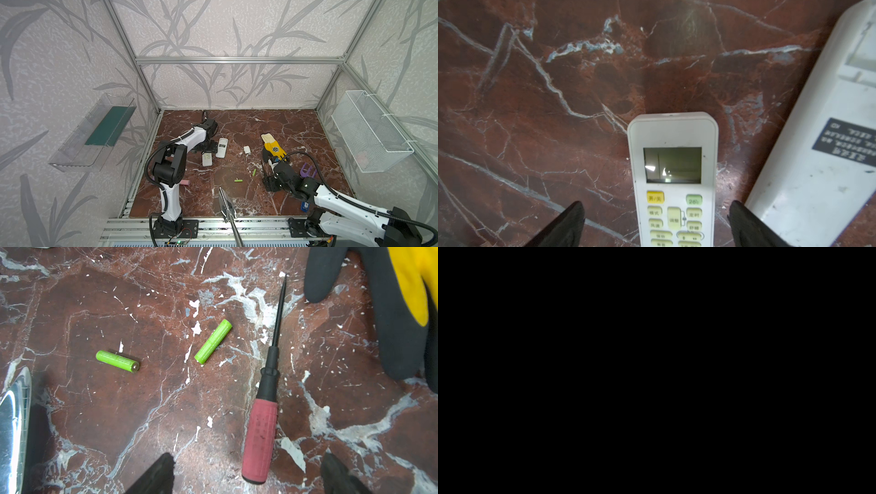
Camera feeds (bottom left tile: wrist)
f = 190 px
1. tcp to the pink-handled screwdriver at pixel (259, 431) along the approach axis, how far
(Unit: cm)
Counting only the direction the gripper points, the pink-handled screwdriver at pixel (259, 431) is ahead of the jaw tips by 3.8 cm.
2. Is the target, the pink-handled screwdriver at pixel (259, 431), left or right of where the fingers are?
To grasp the pink-handled screwdriver at pixel (259, 431), the jaws have to slide right.
